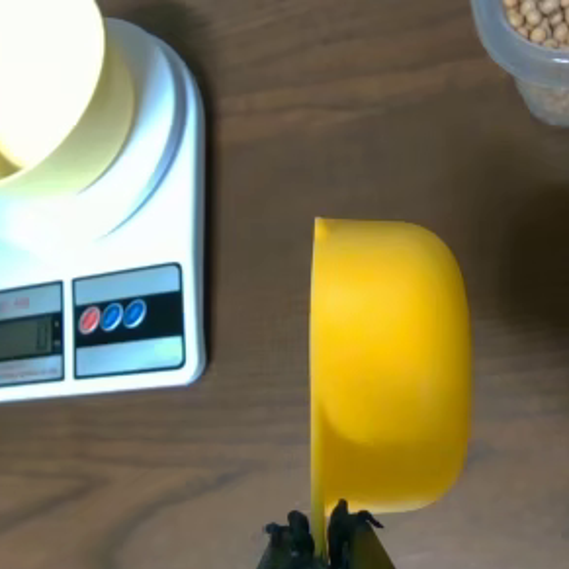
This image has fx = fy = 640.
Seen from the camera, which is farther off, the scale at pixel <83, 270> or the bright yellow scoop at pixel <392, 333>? It's the scale.
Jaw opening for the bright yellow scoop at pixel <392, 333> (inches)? That'd be about 1.0 inches.
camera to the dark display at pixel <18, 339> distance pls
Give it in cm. It's about 35.2 centimetres away.
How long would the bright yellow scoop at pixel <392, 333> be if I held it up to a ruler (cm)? Somewhere around 5.0 centimetres.
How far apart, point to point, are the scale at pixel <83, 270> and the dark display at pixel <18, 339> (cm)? I get 5.5 centimetres.
